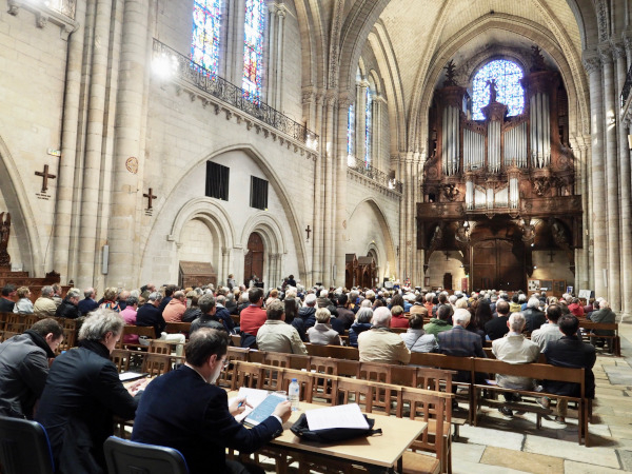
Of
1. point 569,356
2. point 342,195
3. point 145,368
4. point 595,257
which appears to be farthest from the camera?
point 342,195

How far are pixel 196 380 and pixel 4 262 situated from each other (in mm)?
8697

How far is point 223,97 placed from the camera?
14.3 m

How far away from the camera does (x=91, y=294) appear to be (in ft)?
25.1

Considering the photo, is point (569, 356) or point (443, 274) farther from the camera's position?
point (443, 274)

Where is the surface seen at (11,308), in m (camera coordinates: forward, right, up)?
(7.42, -4.70, -1.10)

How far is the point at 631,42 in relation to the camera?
14.2 metres

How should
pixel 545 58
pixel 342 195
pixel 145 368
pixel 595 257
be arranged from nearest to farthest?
pixel 145 368 → pixel 595 257 → pixel 342 195 → pixel 545 58

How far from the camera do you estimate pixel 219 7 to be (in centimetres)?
1533

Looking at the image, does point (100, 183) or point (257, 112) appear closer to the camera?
point (100, 183)

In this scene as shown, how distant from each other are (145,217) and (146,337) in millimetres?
5719

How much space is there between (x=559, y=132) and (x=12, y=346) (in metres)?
27.0

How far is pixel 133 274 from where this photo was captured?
10.9 meters

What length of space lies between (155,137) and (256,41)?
696cm

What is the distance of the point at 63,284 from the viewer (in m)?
9.78

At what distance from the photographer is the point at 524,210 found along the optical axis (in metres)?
24.0

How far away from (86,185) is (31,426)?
889cm

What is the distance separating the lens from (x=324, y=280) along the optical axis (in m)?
19.2

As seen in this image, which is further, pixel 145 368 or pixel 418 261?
pixel 418 261

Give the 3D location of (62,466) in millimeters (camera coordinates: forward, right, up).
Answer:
(2520, -1325, -1199)

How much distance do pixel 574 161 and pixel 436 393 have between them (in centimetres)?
2436

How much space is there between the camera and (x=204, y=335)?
238 centimetres

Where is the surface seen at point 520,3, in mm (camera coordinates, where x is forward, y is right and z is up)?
(24250, 10316, 11748)
